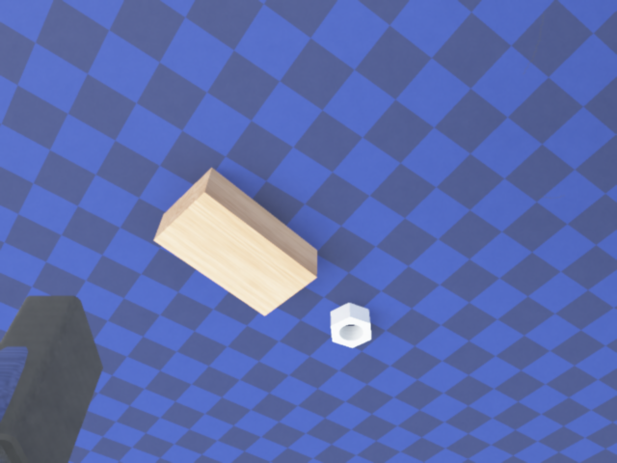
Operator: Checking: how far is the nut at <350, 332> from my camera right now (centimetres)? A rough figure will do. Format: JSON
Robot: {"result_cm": 29}
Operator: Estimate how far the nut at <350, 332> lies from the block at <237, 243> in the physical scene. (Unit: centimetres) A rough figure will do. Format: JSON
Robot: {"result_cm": 9}
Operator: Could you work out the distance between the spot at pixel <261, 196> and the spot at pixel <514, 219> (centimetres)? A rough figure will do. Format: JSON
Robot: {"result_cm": 11}
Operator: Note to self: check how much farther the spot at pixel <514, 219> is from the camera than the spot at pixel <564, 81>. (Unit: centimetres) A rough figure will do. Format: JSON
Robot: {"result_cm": 4}
